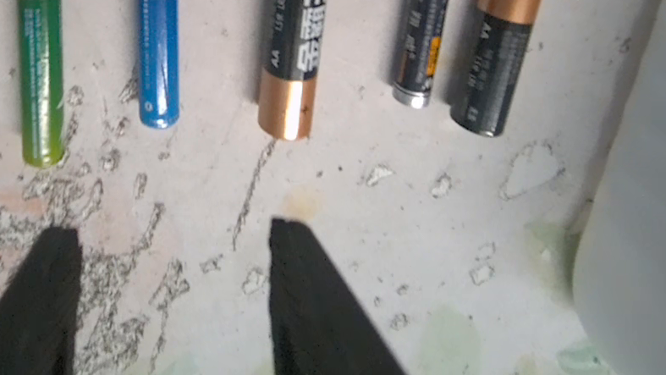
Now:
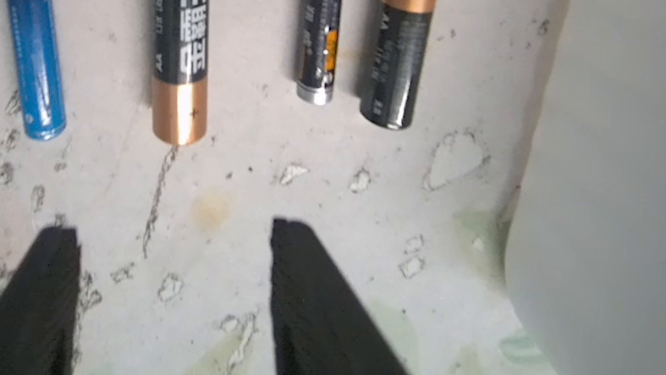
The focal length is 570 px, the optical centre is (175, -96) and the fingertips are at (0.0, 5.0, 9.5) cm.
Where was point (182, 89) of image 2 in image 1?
[294, 85]
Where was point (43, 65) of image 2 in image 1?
[165, 56]
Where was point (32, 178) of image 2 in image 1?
[136, 165]
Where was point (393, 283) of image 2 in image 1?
[462, 289]
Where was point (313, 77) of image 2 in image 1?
[413, 81]
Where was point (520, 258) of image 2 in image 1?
[588, 272]
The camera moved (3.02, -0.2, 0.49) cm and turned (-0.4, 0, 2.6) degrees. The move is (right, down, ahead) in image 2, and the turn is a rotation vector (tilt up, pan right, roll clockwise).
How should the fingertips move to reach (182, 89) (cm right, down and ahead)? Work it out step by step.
Match in image 1: (294, 85)
Lens distortion: small
Corrected for the turn = (294, 85) rotated by (0.4, 0, -2.6) degrees = (302, 75)
Disparity in x = 302 - 182 = 120 px
Pixels from centre = 302 - 175 = 127 px
Depth = (focal length * move right - pixels from centre * move ahead) / disparity = (570 * 3.02 - 127 * 0.49) / 120 = (1721.4 - 62.23) / 120 = 1659.17 / 120 = 13.8 cm
Right of the camera ~ 0.2 cm
Down from the camera ~ 4.2 cm
From the fingertips = (right, down, depth) - fingertips = (0.2, 4.2, 13.8) - (0.0, 5.0, 9.5) = (0.2, -0.8, 4.3) cm
Would closing now pinch that exact spot? no
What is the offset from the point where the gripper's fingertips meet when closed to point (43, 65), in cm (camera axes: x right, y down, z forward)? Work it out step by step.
Match in image 1: (165, 56)
Lens distortion: small
Corrected for the turn = (165, 56) rotated by (0.4, 0, -2.6) degrees = (172, 52)
Disparity in x = 172 - 43 = 129 px
Pixels from centre = 172 - 175 = -3 px
Depth = (focal length * move right - pixels from centre * move ahead) / disparity = (570 * 3.02 - (-3) * 0.49) / 129 = (1721.4 - (-1.47)) / 129 = 1722.87 / 129 = 13.4 cm
Right of the camera ~ -3.1 cm
Down from the camera ~ 3.5 cm
From the fingertips = (right, down, depth) - fingertips = (-3.1, 3.5, 13.4) - (0.0, 5.0, 9.5) = (-3.1, -1.5, 3.9) cm
Would closing now pinch that exact spot? no
